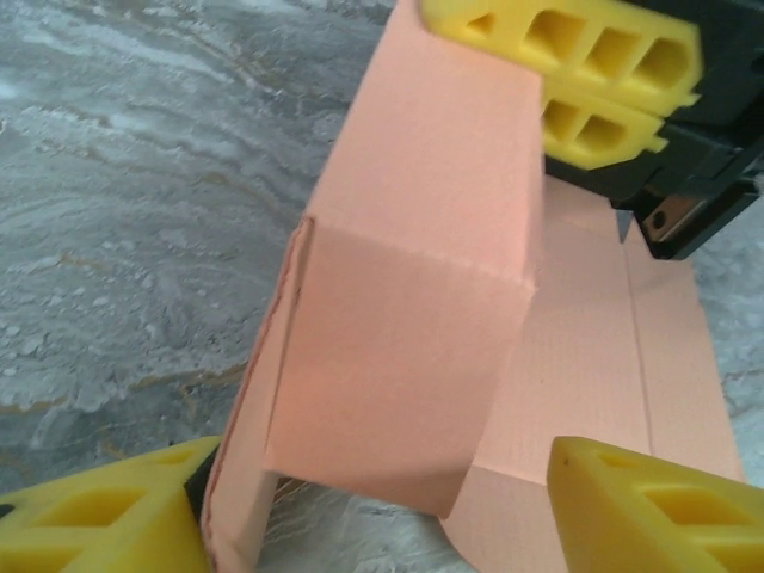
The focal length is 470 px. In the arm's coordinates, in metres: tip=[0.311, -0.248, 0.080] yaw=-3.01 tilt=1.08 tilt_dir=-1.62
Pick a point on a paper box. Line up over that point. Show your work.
Paper box: pixel (418, 358)
Going straight down, the gripper lands at: (394, 463)
Gap right in the picture ≈ -0.004 m
Gap up in the picture ≈ 0.010 m
Picture right, in the arm's axes = (cos(yaw), sin(yaw)) = (cos(-3.01), sin(-3.01)) = (-0.991, -0.131)
Picture up, in the arm's axes = (-sin(yaw), cos(yaw)) = (0.131, -0.991)
Move = gap right × picture right + gap up × picture up = -0.004 × (-0.991, -0.131) + 0.010 × (0.131, -0.991) = (0.005, -0.009) m
New position = tip + move = (0.311, -0.248) + (0.005, -0.009) = (0.316, -0.257) m
Distance to move = √(0.005² + (-0.009)²) = 0.010 m
Lined up already (within 0.02 m)? 0.010 < 0.02, so yes
